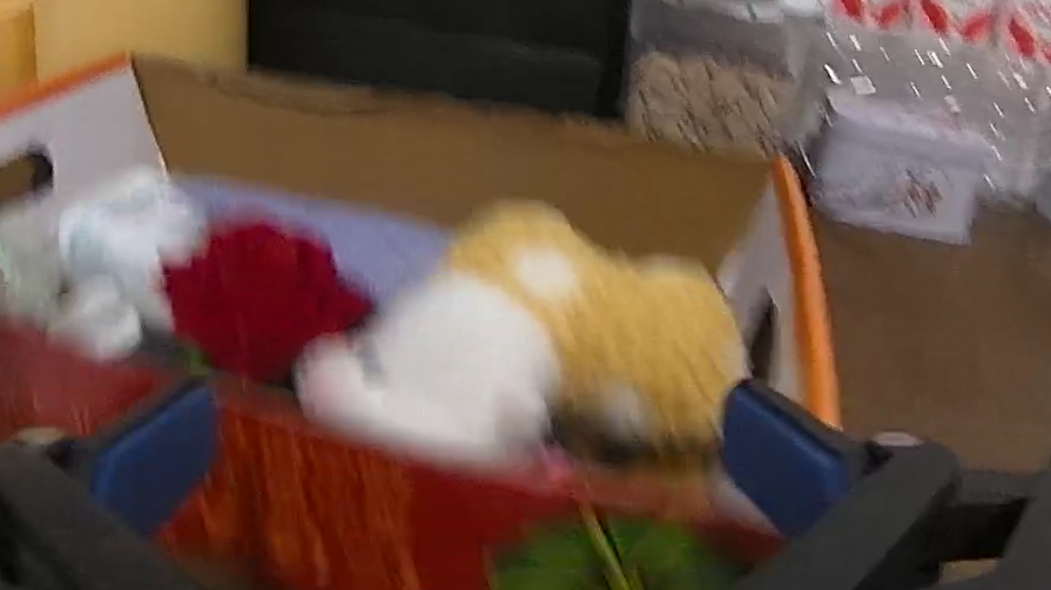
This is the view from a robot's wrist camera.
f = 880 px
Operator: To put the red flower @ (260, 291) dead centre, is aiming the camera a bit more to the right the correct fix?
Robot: no
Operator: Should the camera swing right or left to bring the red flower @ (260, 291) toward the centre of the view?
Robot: left
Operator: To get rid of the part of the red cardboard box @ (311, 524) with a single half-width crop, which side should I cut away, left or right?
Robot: left
